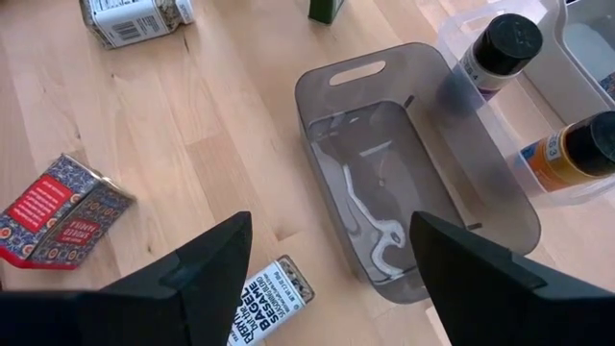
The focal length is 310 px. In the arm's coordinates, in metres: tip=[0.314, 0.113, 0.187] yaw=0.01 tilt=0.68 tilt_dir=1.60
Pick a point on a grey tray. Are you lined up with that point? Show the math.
Grey tray: at (405, 154)
Going straight down, the gripper lands at: (320, 259)
Gap right in the image ≈ 0.092 m
Gap up in the image ≈ 0.108 m
Image right, in the arm's axes = (cos(yaw), sin(yaw)) = (cos(0.01), sin(0.01)) = (1.000, 0.010)
Image up, in the arm's axes = (-sin(yaw), cos(yaw)) = (-0.010, 1.000)
Move = gap right × image right + gap up × image up = 0.092 × (1.000, 0.010) + 0.108 × (-0.010, 1.000) = (0.091, 0.109) m
New position = tip + move = (0.314, 0.113) + (0.091, 0.109) = (0.405, 0.222) m
Length of the move = √(0.091² + 0.109²) = 0.142 m
Lined up (within 0.02 m)? 0.142 ≥ 0.02, so no
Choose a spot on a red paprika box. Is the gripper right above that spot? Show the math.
Red paprika box: at (56, 221)
Going straight down, the gripper lands at: (320, 259)
Gap right in the image ≈ -0.197 m
Gap up in the image ≈ 0.021 m
Image right, in the arm's axes = (cos(yaw), sin(yaw)) = (cos(0.01), sin(0.01)) = (1.000, 0.010)
Image up, in the arm's axes = (-sin(yaw), cos(yaw)) = (-0.010, 1.000)
Move = gap right × image right + gap up × image up = -0.197 × (1.000, 0.010) + 0.021 × (-0.010, 1.000) = (-0.197, 0.019) m
New position = tip + move = (0.314, 0.113) + (-0.197, 0.019) = (0.117, 0.132) m
Length of the move = √((-0.197)² + 0.019²) = 0.198 m
Lined up (within 0.02 m)? 0.198 ≥ 0.02, so no
